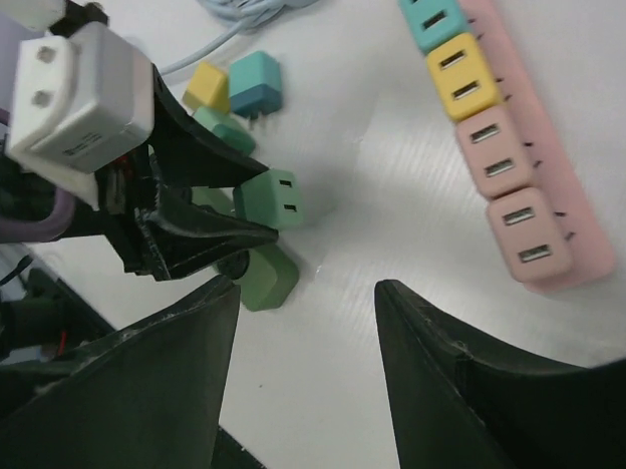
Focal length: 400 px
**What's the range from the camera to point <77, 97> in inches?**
5.3 inches

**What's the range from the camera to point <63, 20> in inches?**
5.9 inches

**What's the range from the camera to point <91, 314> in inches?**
19.2 inches

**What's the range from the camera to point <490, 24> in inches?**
9.0 inches

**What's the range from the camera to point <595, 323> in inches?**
8.6 inches

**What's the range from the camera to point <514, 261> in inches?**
7.0 inches

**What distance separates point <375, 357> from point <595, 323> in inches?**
5.4 inches

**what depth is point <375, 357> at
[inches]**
11.4 inches

